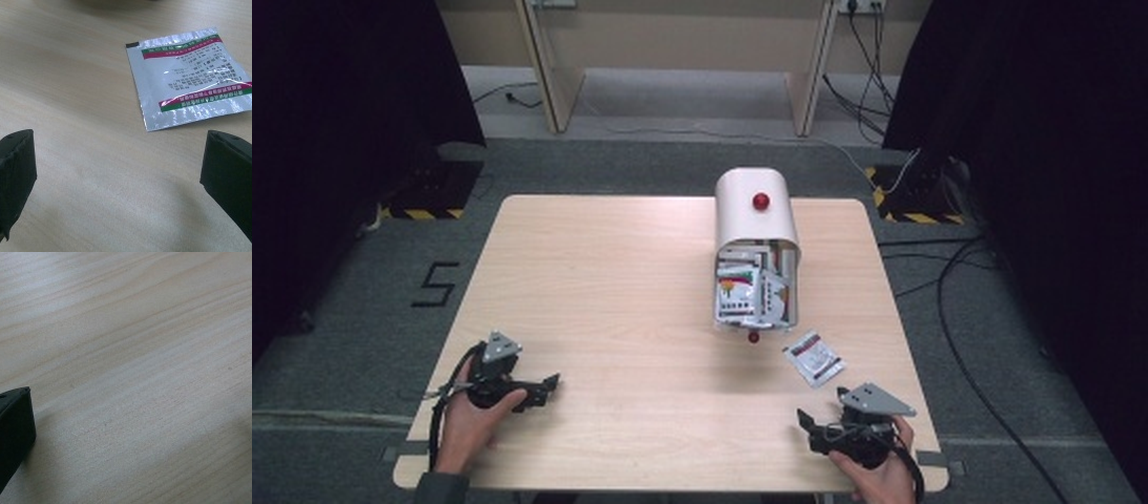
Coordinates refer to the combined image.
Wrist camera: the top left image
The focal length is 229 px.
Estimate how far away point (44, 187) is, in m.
0.118
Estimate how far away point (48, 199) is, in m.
0.115
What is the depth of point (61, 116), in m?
0.144
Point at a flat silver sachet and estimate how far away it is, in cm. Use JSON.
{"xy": [192, 73], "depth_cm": 14.9}
